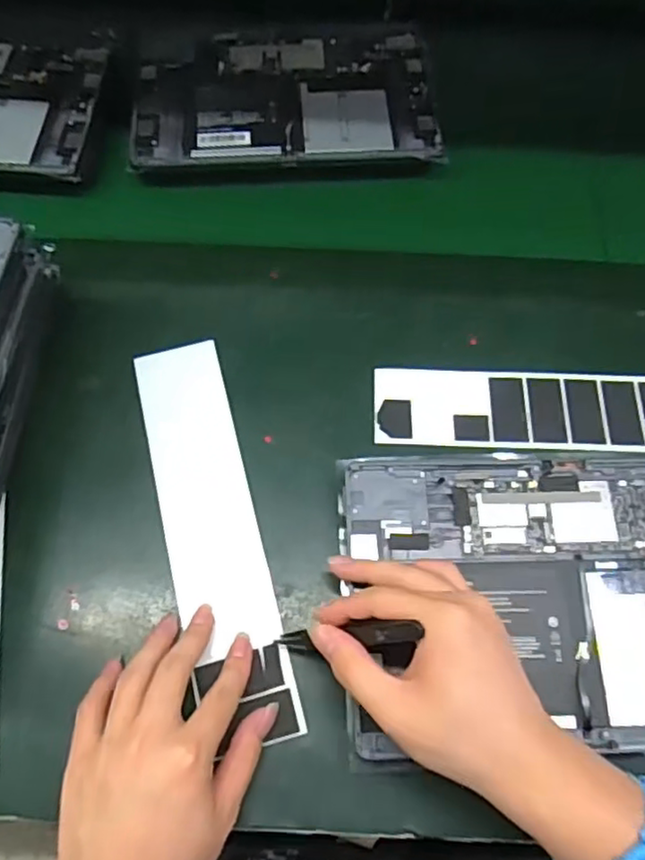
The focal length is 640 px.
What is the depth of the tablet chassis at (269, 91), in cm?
54.2
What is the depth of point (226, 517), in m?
0.413
